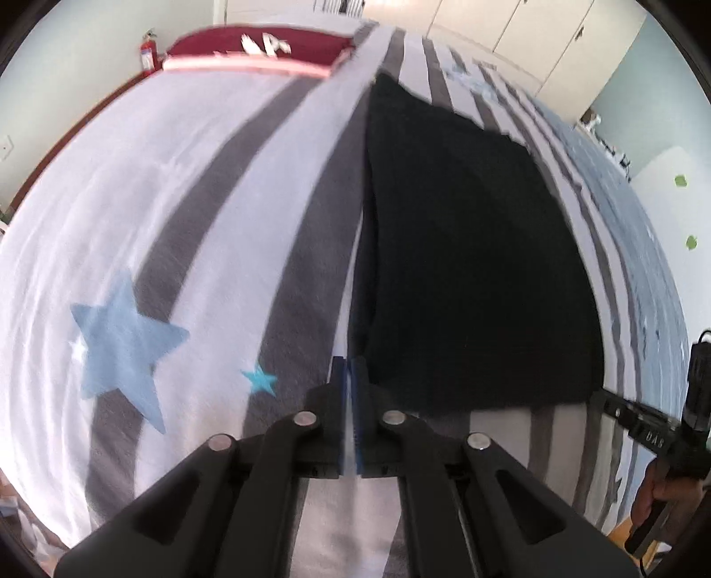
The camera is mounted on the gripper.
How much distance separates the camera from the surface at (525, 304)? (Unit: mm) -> 173mm
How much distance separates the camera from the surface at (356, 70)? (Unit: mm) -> 292mm
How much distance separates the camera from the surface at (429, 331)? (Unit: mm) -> 146mm
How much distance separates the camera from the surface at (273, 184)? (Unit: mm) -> 166mm
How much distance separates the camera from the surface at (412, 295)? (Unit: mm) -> 151mm
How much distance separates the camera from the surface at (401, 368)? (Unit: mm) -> 135mm
